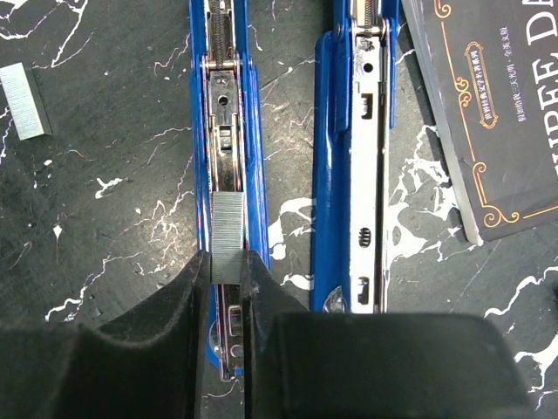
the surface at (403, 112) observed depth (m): 0.189
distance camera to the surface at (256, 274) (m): 0.112
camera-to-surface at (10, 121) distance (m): 0.174
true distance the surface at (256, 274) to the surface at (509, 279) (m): 0.154
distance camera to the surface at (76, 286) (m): 0.185
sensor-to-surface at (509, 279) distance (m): 0.202
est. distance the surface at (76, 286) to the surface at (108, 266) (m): 0.020
